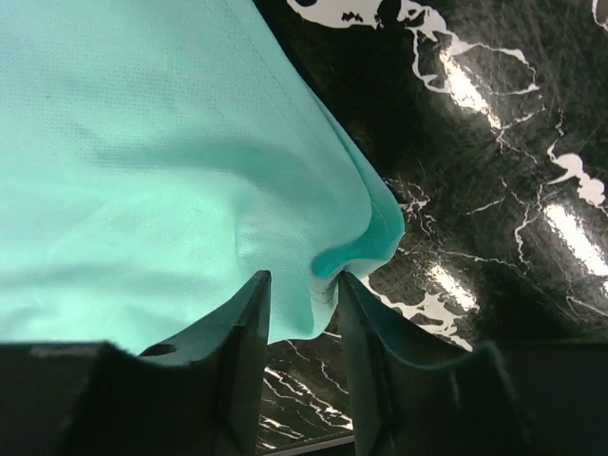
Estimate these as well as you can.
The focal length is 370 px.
point 211,265 depth from viewpoint ... 201 mm
3D dist point 433,205 to point 345,152 ... 46 mm
camera depth of point 330,269 ... 179 mm
depth at point 345,152 ... 146 mm
range to point 375,274 ... 190 mm
